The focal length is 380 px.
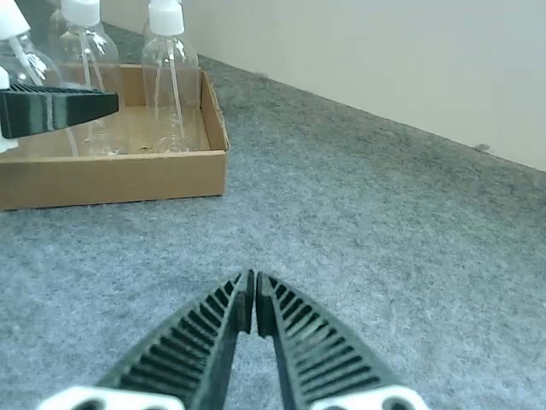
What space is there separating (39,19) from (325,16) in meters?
0.391

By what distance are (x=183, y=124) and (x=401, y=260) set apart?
20.1 cm

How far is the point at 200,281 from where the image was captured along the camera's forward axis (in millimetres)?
239

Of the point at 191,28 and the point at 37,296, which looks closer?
the point at 37,296

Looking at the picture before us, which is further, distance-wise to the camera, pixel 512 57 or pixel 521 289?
pixel 512 57

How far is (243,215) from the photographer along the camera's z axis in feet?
0.946

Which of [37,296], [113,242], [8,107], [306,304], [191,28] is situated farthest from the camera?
[191,28]

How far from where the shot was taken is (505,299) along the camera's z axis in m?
0.263

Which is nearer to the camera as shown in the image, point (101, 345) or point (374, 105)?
point (101, 345)

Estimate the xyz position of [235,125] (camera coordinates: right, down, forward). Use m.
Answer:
(-0.048, -0.079, 0.384)

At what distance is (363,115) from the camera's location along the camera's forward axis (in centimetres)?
43.4

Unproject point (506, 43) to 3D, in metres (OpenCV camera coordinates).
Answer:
(0.204, -0.148, 0.352)

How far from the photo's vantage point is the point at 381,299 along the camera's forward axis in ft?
0.813

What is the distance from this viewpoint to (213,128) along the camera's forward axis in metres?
0.329

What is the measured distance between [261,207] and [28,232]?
15.7 cm

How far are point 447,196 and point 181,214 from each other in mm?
229

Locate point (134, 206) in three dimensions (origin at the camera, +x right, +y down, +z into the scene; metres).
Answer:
(-0.108, 0.001, 0.280)

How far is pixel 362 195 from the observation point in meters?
0.328

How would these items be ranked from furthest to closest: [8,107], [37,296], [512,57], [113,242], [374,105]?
1. [374,105]
2. [512,57]
3. [113,242]
4. [37,296]
5. [8,107]

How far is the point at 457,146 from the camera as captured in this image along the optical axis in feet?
1.338

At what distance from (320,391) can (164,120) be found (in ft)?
0.887

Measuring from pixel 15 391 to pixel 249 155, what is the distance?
237 mm

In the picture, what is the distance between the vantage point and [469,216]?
0.325m
